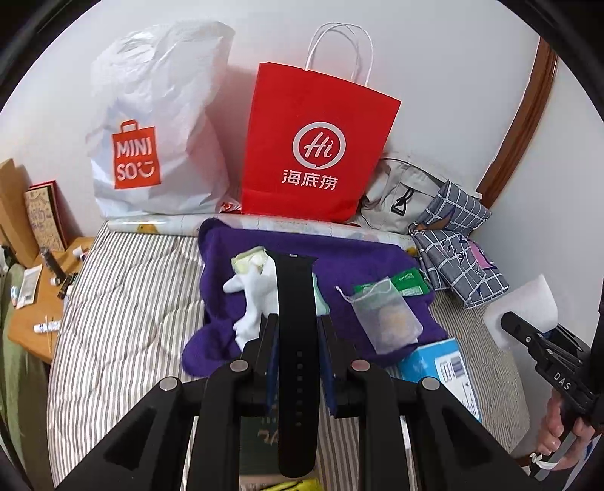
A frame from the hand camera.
Could you check if the white glove at pixel 253,299 is closer to the camera than 10 cm?
Answer:
Nope
what's the real distance the white Miniso plastic bag at pixel 159,124 to the white glove at pixel 253,299
Tell me briefly.
Answer:
My estimate is 25.6 cm.
Find out if the red paper bag at pixel 313,147 is farther than 20 cm from the camera
Answer:
Yep
Estimate how far from the lens the purple cloth at pixel 352,261 is. Tell me briefly.
Answer:
I'd say 39.5 cm.
Guess how far the striped bed at pixel 125,301 is from the lens. Tell me briefly.
Answer:
Looks like 25.6 cm.
